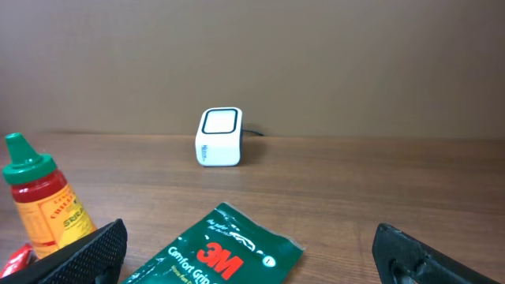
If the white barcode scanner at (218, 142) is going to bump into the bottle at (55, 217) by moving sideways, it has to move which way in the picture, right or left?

Left.

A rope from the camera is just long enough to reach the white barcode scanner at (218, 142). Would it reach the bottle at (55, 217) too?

Yes.

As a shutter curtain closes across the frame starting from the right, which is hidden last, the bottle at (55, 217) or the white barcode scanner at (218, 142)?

The bottle.

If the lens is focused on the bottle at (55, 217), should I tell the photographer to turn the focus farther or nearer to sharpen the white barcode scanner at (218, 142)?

Farther.

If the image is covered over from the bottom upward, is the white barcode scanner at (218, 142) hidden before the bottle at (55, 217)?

No.

